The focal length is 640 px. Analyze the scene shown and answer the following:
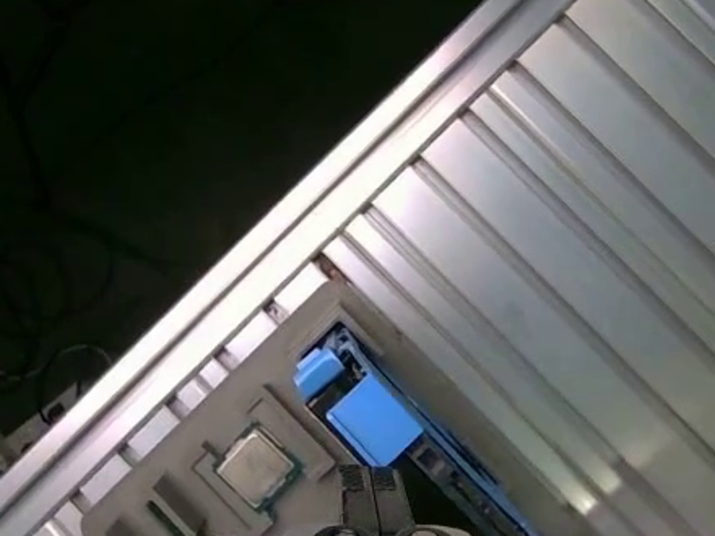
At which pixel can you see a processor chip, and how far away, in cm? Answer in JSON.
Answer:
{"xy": [259, 470], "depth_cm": 35.1}

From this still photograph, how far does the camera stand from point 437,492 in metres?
0.219

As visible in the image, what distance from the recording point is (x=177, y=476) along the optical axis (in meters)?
0.359

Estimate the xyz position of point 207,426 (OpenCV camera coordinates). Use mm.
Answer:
(-85, 89, 361)

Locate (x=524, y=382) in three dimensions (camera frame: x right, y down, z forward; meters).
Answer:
(0.095, 0.065, 0.374)

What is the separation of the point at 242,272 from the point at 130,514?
151mm

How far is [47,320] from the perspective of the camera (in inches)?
46.97

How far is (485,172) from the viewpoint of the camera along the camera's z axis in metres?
0.375

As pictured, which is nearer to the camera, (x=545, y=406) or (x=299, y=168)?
(x=545, y=406)

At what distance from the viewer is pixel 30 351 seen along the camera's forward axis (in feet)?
3.917

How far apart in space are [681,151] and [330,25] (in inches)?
37.27

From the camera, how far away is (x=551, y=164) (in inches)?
14.79

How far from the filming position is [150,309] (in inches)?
46.94

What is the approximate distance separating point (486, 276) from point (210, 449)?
18.4cm

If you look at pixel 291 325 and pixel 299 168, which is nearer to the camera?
pixel 291 325

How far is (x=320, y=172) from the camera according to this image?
1.222ft

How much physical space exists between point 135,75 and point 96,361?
1.796 feet

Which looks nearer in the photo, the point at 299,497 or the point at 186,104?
the point at 299,497
